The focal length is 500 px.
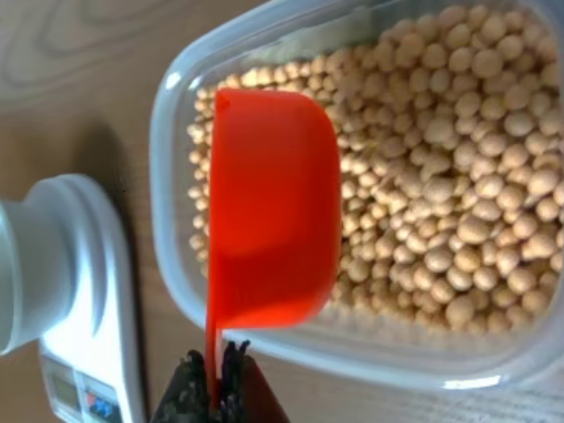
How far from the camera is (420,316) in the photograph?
15.7 centimetres

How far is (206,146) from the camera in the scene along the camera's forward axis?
0.210m

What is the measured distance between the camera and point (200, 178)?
0.701 ft

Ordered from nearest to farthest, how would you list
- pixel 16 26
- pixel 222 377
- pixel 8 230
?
1. pixel 222 377
2. pixel 8 230
3. pixel 16 26

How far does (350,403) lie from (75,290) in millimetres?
213

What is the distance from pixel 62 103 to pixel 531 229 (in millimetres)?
406

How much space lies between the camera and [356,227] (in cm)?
17.2

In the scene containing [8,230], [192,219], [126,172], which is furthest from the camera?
[126,172]

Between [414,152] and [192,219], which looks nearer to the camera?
[414,152]

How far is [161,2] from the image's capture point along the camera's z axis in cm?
32.3

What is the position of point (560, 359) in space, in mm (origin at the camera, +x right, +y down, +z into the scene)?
(60, 33, 119)

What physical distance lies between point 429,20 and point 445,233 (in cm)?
6.1

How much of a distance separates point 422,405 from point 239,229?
16.2 cm

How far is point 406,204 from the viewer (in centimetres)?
16.2

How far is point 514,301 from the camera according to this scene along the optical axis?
0.143 m

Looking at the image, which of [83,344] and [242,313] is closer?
[242,313]

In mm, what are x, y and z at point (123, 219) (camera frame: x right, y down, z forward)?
(-122, 6, 370)

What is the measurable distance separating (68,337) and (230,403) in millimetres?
344

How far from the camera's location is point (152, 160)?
0.211m

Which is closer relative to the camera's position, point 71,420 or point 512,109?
point 512,109

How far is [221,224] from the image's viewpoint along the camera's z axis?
92 millimetres

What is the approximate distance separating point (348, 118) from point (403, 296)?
6.0 centimetres

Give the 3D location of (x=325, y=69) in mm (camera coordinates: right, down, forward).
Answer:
(14, -48, 175)
